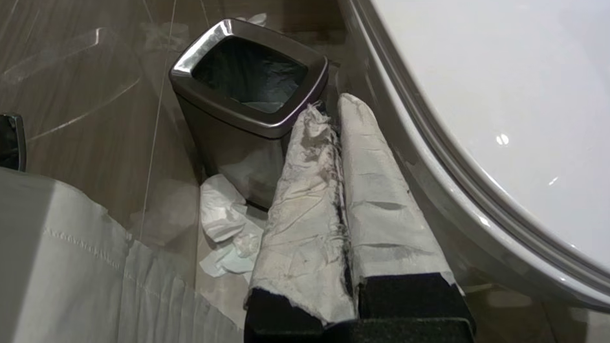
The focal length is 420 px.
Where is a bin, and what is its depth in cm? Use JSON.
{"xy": [247, 75], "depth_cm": 72.9}
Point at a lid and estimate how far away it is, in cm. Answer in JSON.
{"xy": [534, 22], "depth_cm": 44.9}
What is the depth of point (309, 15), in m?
1.043
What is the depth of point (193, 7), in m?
0.898
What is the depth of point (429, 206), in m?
0.429
